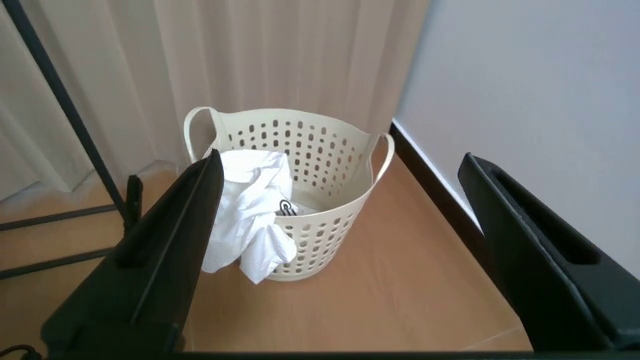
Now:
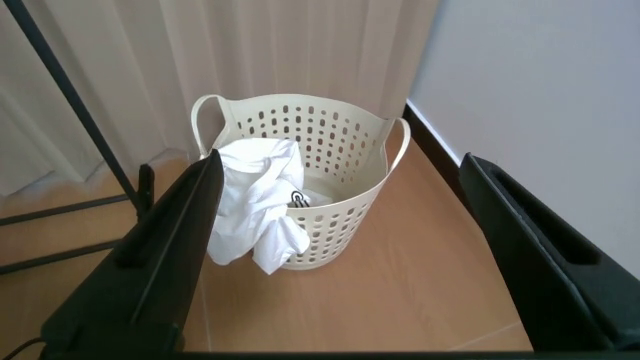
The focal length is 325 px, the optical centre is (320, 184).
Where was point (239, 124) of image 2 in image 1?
[230, 136]
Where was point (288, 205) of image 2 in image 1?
[276, 213]
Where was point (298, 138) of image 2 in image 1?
[287, 152]
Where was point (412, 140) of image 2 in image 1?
[396, 155]
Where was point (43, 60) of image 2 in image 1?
[40, 68]
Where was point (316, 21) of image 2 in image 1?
[306, 41]
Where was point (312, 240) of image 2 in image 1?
[299, 250]
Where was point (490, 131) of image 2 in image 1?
[471, 148]
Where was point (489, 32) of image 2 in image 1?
[468, 55]
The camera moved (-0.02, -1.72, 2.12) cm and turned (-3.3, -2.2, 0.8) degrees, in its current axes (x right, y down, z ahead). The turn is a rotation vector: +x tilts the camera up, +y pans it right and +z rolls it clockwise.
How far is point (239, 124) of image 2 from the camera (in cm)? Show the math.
Match in image 1: (230, 136)
Lens distortion: small
With the camera's turn undone = (230, 136) rotated by (3.3, 2.2, -0.8) degrees = (242, 118)
Parallax in y = 118 - 124 = -6 px, too small to triangulate
Depth ≈ 80.4 cm
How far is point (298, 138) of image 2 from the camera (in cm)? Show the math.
Match in image 1: (287, 152)
Lens distortion: small
With the camera's turn undone = (287, 152) rotated by (3.3, 2.2, -0.8) degrees = (299, 133)
Parallax in y = 133 - 138 = -5 px, too small to triangulate
Depth ≈ 92.3 cm
